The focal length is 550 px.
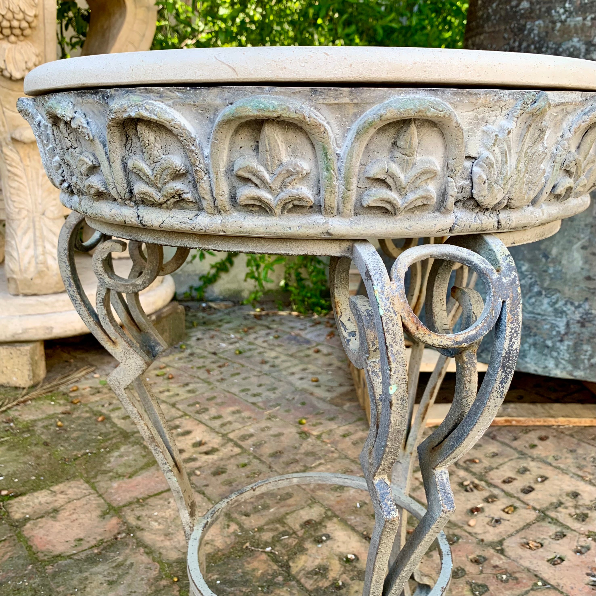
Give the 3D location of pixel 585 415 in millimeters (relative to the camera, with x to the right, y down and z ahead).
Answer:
(1257, 513, 2400)

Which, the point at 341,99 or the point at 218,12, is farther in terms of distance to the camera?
the point at 218,12

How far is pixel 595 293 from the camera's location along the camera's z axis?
2117 mm

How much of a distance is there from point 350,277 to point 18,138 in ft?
6.53

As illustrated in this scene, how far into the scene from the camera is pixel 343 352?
3393mm

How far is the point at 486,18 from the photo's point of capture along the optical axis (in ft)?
7.02

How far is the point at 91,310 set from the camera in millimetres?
1317

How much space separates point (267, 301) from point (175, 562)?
262 centimetres

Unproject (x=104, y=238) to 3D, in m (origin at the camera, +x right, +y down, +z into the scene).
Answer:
(-0.48, -0.15, 1.37)

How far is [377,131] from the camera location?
0.79 meters

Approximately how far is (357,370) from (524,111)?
206cm

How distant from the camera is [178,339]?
3.38 m

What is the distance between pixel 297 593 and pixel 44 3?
2.65 m

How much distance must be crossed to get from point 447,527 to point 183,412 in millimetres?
1281

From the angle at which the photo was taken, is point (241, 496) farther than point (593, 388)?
No

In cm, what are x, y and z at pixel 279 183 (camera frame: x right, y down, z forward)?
(-3, -17, 80)

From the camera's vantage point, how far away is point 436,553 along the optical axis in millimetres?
1752

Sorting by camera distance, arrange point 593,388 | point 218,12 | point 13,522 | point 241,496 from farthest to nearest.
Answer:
point 218,12
point 593,388
point 13,522
point 241,496

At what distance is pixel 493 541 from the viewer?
1.77 m

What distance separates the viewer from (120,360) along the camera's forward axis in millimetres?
1309

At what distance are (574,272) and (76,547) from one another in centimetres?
202

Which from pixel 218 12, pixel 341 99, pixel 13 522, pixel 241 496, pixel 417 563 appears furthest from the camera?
pixel 218 12

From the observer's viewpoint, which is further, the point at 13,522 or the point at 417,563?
the point at 13,522
